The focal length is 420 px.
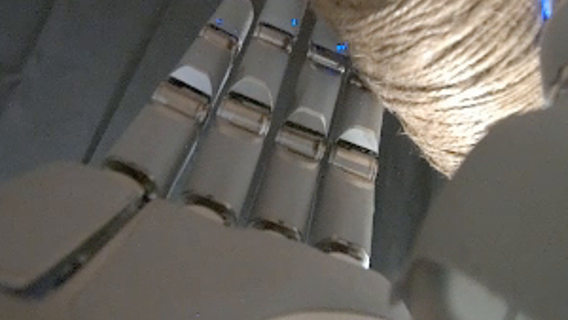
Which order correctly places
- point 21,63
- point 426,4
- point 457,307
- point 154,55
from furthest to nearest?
point 154,55 → point 21,63 → point 426,4 → point 457,307

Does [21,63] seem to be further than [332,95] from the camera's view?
Yes

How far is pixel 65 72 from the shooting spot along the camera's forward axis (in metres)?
0.413

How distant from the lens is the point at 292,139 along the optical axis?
121 mm

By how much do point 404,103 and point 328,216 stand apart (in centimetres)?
3.8

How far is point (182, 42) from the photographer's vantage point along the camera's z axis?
0.469 metres

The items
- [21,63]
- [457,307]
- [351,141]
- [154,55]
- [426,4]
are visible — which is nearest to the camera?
[457,307]

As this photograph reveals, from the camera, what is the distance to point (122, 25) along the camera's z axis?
42.9 centimetres

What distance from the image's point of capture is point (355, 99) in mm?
131

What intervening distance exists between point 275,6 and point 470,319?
4.47 inches

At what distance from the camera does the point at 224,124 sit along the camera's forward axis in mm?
117

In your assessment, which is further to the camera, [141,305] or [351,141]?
[351,141]

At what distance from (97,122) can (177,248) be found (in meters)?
0.414

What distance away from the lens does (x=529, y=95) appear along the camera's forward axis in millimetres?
107

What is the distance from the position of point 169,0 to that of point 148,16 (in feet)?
0.090

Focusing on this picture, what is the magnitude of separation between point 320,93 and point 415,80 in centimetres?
2.9

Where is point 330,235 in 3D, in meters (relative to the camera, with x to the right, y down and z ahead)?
(0.012, 0.018, 0.111)

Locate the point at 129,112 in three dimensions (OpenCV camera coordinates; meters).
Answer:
(-0.165, -0.049, 0.457)

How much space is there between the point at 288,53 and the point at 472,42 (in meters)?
0.057

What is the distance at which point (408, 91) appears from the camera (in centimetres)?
11.7

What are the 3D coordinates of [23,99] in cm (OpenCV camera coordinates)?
(-24.3, -5.4, 40.1)

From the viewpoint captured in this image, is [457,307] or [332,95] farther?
[332,95]

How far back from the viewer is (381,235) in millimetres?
767
